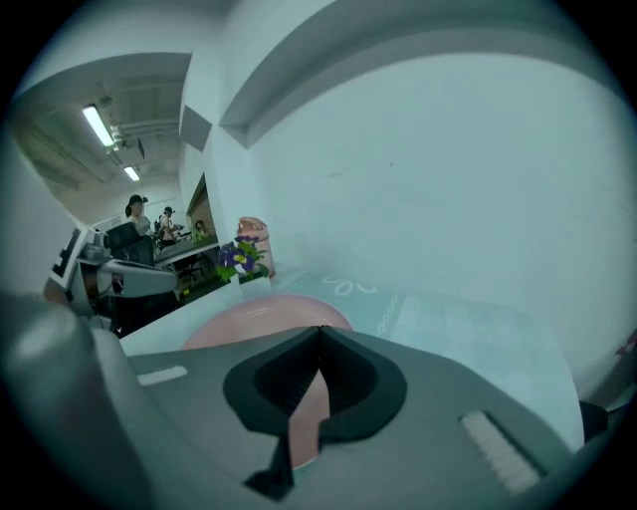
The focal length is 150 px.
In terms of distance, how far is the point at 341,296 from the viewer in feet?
1.059

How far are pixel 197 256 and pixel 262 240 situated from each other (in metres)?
2.884

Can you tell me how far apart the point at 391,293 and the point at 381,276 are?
144 millimetres

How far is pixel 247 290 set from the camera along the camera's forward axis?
0.298 metres

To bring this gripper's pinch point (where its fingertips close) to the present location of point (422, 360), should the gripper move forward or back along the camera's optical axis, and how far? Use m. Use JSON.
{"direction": "back", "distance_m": 0.053}

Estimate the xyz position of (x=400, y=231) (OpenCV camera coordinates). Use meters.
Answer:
(0.208, -0.048, 0.368)

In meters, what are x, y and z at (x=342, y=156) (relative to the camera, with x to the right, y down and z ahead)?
(0.062, -0.277, 0.402)

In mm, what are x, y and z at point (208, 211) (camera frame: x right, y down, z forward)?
(-1574, -531, 1758)

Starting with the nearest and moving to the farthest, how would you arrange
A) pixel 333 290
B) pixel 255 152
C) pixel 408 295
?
pixel 408 295 → pixel 333 290 → pixel 255 152

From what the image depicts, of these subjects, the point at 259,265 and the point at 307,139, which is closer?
the point at 259,265

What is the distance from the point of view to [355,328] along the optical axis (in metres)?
0.238

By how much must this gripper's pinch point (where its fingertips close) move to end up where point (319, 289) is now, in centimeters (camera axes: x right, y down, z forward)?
(0.2, 4.3, 25.2)

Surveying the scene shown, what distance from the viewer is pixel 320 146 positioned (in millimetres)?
434

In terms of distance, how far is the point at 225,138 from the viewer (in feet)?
1.993

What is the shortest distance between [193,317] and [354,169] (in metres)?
0.579

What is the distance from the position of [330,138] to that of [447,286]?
1.769ft

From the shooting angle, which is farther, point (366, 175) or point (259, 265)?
point (366, 175)

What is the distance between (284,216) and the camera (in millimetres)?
670

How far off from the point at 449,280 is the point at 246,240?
1.655ft

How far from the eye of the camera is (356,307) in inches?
11.22

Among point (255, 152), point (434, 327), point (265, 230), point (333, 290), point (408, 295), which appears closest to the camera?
point (434, 327)

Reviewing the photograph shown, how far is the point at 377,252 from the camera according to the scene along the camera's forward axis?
1.408ft

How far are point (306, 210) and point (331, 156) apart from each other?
0.219 metres

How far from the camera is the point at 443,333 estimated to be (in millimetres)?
183

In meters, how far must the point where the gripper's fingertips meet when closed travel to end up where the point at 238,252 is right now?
0.243

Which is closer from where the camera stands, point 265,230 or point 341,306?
point 341,306

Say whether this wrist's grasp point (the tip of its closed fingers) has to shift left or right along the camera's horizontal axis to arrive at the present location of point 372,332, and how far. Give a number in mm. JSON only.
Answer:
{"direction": "right", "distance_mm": 91}
